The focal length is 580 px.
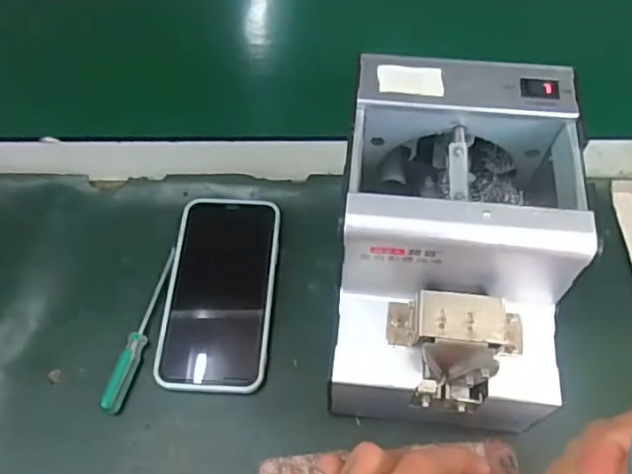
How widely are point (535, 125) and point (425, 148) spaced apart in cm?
7.0

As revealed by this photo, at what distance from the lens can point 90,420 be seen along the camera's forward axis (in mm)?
386

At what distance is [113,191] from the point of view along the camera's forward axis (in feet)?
1.527

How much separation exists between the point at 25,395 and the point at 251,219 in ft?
0.642

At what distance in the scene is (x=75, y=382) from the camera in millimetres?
398

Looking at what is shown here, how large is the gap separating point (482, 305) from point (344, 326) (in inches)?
3.00

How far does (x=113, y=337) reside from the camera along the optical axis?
1.332ft

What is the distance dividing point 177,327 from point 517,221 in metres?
0.242

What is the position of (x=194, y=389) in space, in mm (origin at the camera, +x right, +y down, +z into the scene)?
(-81, 102, 391)

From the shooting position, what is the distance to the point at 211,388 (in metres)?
0.392

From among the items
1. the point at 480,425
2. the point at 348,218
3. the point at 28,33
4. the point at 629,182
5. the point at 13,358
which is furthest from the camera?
the point at 28,33

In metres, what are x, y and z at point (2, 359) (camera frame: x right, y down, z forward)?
(-0.216, 0.085, 0.401)

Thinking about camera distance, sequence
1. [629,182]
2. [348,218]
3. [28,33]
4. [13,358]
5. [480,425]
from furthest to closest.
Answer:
[28,33] > [629,182] > [13,358] > [480,425] > [348,218]

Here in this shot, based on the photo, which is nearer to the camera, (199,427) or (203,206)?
(199,427)

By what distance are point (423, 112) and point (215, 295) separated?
0.196 metres

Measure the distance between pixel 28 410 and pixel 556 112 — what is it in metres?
0.377

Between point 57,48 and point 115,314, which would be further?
point 57,48

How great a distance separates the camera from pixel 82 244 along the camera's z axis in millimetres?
443

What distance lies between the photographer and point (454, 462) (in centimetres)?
29.0

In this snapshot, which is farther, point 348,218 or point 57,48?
point 57,48

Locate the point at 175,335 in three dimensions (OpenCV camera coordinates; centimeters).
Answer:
(-9.8, 6.8, 40.6)

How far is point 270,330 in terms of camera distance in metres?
0.410

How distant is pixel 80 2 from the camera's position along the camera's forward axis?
117.5 cm
